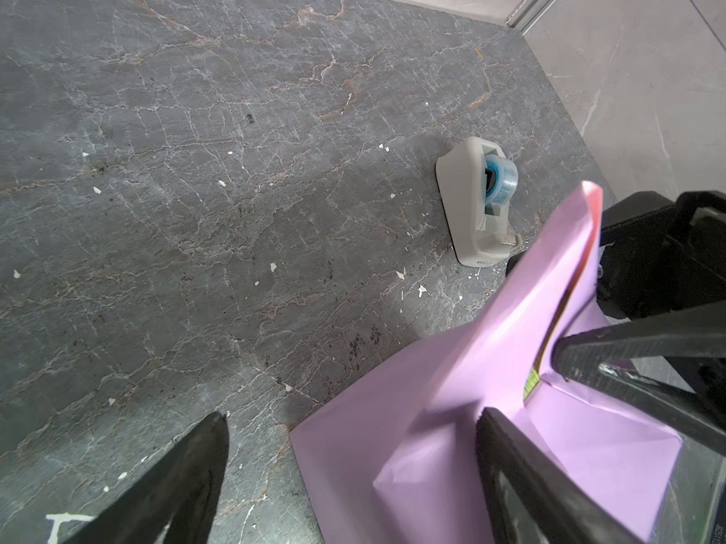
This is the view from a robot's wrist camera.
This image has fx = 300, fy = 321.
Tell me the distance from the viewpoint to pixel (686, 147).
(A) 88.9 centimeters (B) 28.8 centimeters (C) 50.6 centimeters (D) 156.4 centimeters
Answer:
(C)
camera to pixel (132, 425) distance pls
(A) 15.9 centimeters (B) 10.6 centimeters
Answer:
(A)
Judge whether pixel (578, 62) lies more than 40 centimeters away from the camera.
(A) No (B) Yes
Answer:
(B)
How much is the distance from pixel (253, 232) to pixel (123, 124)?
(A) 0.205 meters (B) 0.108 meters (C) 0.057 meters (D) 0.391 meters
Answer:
(B)
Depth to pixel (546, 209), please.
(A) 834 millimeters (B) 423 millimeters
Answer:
(B)
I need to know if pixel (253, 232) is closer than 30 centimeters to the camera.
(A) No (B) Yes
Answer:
(B)
